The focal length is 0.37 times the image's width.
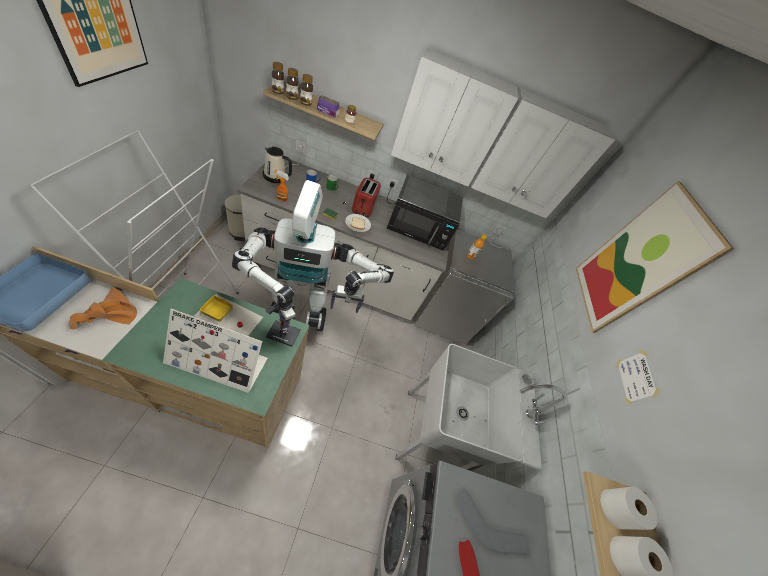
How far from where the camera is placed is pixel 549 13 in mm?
1611

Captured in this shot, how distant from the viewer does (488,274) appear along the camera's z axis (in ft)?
8.076

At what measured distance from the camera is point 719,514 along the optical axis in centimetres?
90.4

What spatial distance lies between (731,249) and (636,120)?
1171 millimetres

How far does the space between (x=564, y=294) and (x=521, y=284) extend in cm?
60.1

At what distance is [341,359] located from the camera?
8.491ft

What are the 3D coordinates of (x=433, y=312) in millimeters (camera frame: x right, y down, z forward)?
(447, 221, 2741)

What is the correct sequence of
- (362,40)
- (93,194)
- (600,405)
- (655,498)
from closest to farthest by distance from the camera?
(655,498) → (600,405) → (93,194) → (362,40)

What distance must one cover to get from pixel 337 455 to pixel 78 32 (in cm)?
267.1

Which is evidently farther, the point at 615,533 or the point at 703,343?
the point at 703,343

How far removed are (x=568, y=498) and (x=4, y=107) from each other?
2.940 meters

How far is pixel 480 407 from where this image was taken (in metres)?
2.069

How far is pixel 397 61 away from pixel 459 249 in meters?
1.390

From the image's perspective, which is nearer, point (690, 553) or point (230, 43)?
point (690, 553)

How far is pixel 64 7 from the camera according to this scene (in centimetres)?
128.1

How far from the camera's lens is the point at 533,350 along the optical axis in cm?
207.2

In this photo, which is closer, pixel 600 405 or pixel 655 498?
pixel 655 498

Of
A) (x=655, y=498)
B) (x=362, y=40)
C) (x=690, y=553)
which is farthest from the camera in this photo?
(x=362, y=40)

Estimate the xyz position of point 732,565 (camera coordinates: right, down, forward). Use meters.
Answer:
(0.966, 0.769, 0.842)

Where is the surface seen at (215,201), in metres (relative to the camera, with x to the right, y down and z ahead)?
(-1.603, -0.823, 2.889)

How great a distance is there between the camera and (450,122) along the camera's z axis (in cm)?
190.4

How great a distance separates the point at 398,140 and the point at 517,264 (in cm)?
154.6

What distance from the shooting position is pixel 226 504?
1.833 meters
